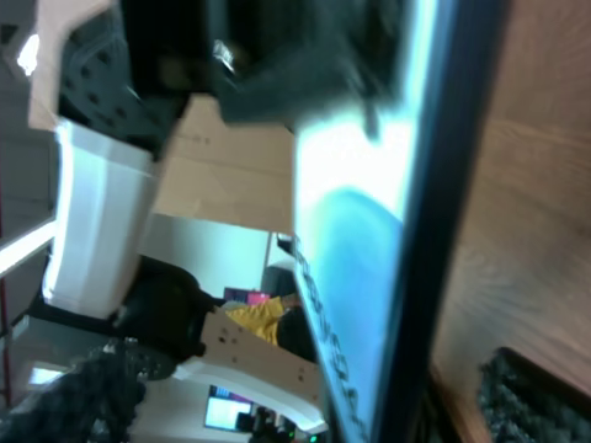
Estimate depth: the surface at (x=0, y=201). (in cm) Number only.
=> 382.2
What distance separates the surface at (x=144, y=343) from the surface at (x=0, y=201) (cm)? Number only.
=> 433.9
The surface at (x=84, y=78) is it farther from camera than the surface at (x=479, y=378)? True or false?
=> False.
